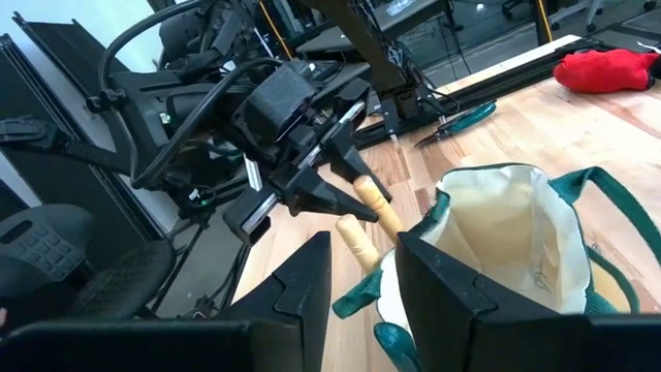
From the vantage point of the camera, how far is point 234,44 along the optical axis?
305 millimetres

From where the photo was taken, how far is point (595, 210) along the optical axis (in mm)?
380

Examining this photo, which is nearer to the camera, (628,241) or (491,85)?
(628,241)

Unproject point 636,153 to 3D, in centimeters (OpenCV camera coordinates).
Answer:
(38.2, -4.1, 42.0)

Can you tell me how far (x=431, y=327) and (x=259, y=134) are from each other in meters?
0.226

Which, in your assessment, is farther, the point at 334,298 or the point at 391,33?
the point at 391,33

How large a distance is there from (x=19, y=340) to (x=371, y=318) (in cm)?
39.6

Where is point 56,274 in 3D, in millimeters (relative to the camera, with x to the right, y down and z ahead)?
(-1177, 371, 1388)

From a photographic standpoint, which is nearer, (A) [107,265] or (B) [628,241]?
(B) [628,241]

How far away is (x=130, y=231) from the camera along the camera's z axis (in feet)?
8.990

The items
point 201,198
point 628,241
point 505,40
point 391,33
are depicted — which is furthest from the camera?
point 505,40

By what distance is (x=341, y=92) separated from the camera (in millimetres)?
323

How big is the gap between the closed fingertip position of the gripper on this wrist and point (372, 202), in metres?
0.180

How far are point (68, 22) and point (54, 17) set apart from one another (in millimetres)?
135

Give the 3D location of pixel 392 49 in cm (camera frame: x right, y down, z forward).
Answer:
(10.9, -26.4, 64.2)

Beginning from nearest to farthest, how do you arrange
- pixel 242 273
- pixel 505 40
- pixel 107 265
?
pixel 242 273
pixel 107 265
pixel 505 40

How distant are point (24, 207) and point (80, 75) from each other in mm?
1085

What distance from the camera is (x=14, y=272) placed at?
1.275 meters

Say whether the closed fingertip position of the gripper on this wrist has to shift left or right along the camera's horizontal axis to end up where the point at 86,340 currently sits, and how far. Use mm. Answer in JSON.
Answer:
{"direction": "left", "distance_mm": 36}

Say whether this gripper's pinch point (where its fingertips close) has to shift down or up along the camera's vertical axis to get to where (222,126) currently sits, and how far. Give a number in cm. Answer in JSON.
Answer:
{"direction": "up", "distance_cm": 7.1}

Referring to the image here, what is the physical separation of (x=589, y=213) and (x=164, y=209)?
11.524 feet

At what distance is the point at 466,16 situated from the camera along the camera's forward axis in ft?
12.705

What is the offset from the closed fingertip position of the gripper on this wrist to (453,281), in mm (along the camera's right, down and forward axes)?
(14, 1, -39)

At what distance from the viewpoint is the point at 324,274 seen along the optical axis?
82mm

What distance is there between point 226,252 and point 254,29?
230.5cm

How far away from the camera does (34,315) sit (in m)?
1.344

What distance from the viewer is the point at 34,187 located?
2.612 m
